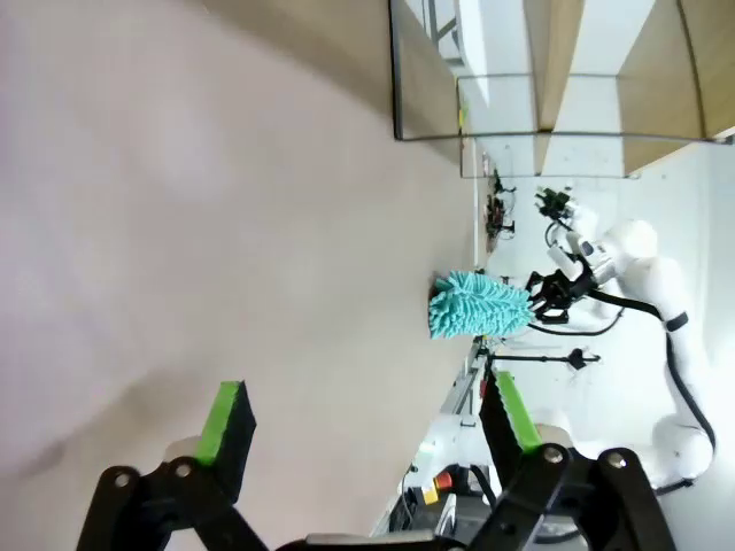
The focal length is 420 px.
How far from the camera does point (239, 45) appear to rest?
0.608ft

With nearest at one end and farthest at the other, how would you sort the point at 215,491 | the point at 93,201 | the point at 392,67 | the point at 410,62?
1. the point at 215,491
2. the point at 93,201
3. the point at 392,67
4. the point at 410,62

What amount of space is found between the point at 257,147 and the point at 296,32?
93 mm

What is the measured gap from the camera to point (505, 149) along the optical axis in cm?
313.2

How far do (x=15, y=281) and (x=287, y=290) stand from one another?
0.159 meters

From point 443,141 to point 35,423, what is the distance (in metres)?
0.646

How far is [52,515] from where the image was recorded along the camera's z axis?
96mm

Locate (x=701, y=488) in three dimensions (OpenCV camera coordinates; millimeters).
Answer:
(2716, 1683, 2281)

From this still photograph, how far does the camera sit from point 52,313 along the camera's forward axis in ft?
0.352

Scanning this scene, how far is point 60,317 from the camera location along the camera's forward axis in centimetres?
11.0

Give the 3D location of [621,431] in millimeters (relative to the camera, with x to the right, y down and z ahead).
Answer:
(2349, 1379, 3174)

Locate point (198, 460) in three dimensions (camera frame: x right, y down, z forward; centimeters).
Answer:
(-4.4, 4.7, 9.6)

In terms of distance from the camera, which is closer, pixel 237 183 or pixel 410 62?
pixel 237 183

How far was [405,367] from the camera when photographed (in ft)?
1.543

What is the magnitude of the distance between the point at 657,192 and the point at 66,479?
3891 millimetres

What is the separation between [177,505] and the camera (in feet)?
0.276

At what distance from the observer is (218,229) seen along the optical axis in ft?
0.608

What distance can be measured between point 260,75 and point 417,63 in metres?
0.351

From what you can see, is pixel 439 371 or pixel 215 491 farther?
pixel 439 371

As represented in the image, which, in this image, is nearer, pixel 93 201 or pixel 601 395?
pixel 93 201

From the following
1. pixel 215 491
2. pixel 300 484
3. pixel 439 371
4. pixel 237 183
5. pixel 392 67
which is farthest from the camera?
pixel 439 371

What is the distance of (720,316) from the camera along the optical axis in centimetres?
249.9

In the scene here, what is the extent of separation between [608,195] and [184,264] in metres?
3.657
